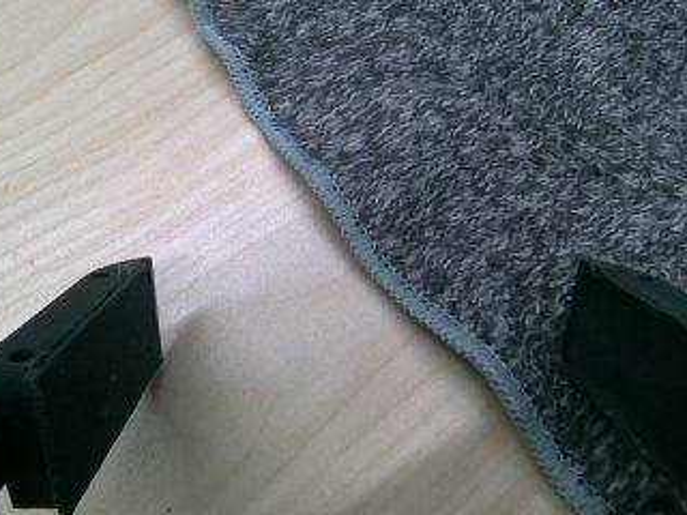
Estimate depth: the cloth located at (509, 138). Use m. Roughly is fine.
0.11 m.
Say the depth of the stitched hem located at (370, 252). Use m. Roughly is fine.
0.11 m.
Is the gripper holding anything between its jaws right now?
No, the jaws are open and nothing is gripped between them.
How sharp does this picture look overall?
Slightly soft and grainy
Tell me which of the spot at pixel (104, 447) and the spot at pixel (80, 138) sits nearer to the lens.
The spot at pixel (104, 447).
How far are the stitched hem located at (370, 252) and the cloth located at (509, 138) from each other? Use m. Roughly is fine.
0.04 m.
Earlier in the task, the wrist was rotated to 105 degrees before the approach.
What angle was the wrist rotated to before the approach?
105 degrees
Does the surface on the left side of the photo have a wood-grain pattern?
Yes, it shows a pale wood-grain pattern.
